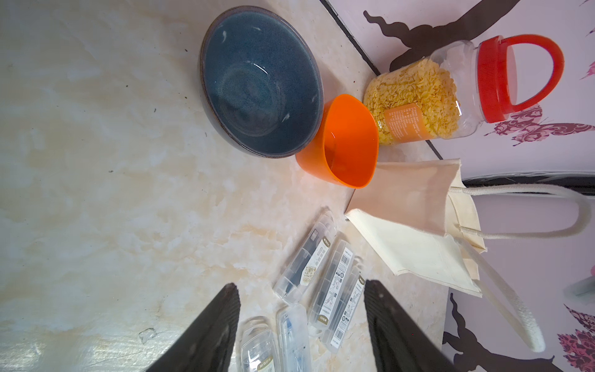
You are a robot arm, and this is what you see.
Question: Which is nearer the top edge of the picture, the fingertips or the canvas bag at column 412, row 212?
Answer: the canvas bag at column 412, row 212

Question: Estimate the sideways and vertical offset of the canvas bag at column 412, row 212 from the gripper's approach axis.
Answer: right: 16.1 centimetres, then down: 8.7 centimetres

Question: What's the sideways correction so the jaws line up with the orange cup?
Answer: right: 6.7 centimetres

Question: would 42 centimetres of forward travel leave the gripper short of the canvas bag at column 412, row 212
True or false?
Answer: false

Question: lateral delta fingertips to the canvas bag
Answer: right: 16.1 centimetres

